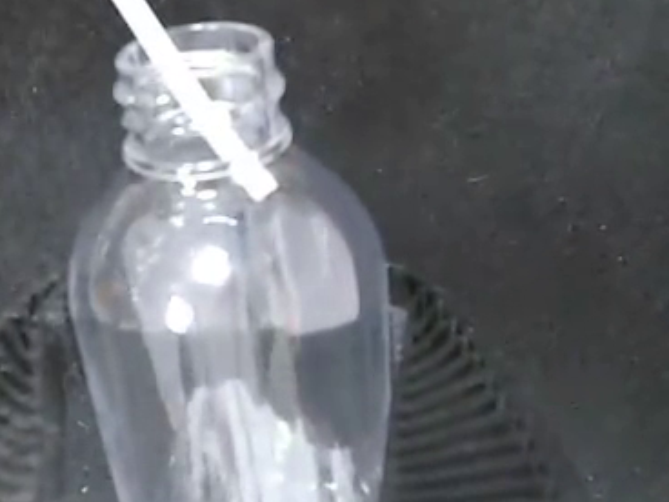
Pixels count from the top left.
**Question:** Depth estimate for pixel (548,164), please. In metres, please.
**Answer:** About 0.183 m

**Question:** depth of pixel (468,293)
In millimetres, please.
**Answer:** About 187 mm

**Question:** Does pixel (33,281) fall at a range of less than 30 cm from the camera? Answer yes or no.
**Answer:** Yes

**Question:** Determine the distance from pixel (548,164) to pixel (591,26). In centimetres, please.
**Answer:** About 3.0 cm

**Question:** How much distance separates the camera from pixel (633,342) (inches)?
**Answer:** About 7.6 in

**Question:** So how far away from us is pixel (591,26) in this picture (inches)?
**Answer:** About 7.0 in

